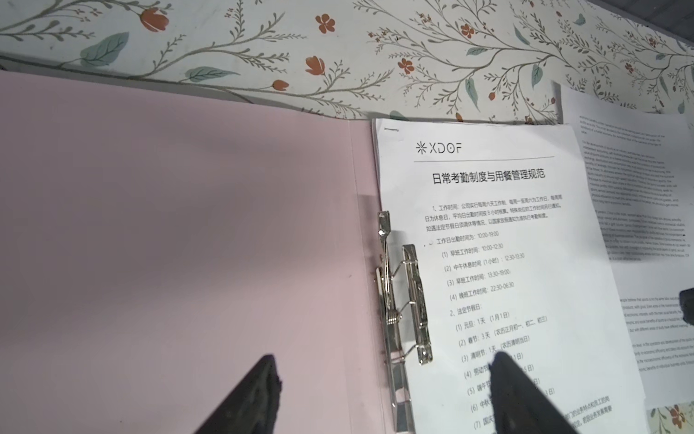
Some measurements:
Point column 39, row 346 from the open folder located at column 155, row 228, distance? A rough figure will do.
The 3D distance between point column 39, row 346 and the open folder located at column 155, row 228 comes to 7 cm.
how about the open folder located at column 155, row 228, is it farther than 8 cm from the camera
yes
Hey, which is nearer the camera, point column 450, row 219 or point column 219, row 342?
Measured from the camera, the closer of point column 450, row 219 and point column 219, row 342 is point column 219, row 342.
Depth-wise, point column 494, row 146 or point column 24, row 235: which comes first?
In this photo, of point column 494, row 146 and point column 24, row 235, the one closer to the camera is point column 24, row 235.
